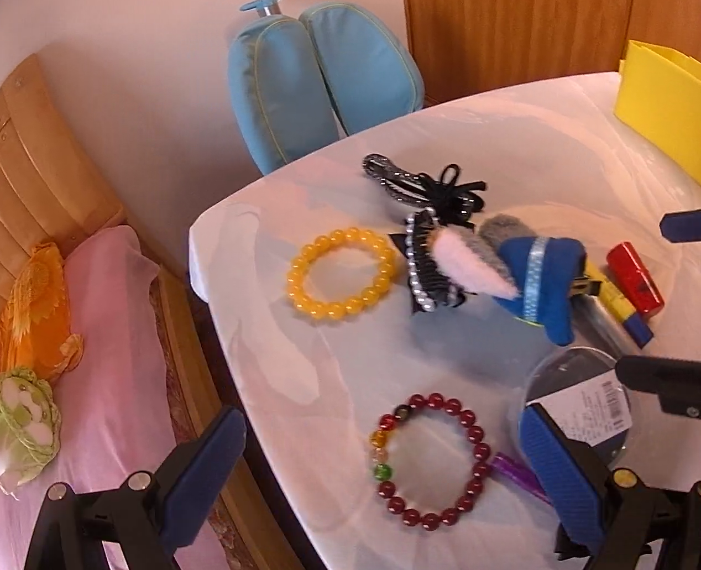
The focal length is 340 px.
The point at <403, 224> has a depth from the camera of 253 mm.
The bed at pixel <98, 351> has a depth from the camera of 529 mm.
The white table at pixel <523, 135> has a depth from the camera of 299 mm.
